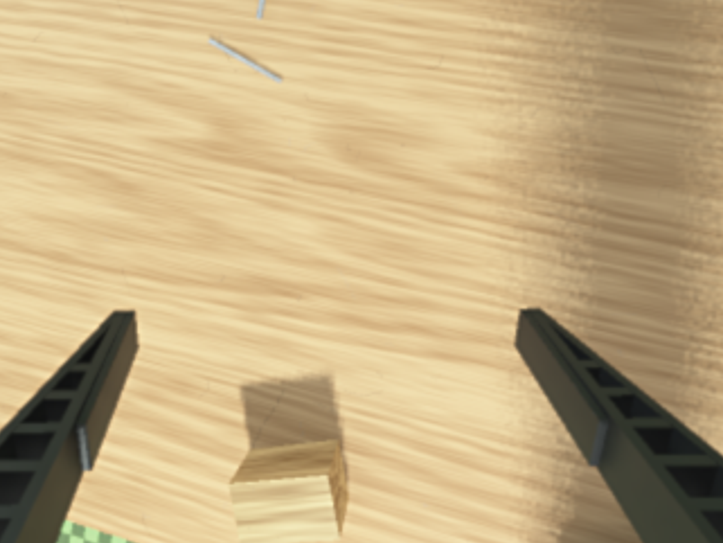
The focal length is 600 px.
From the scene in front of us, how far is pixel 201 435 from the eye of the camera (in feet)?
1.454

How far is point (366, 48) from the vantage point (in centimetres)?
38.7

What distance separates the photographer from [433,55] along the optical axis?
1.262 ft

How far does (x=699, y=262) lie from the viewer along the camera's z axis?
0.393 metres

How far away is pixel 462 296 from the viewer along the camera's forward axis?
0.409m

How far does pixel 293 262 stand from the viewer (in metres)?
0.416

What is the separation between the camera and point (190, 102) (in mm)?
404

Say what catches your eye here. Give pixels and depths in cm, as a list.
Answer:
- block [289,494]: 38.9 cm
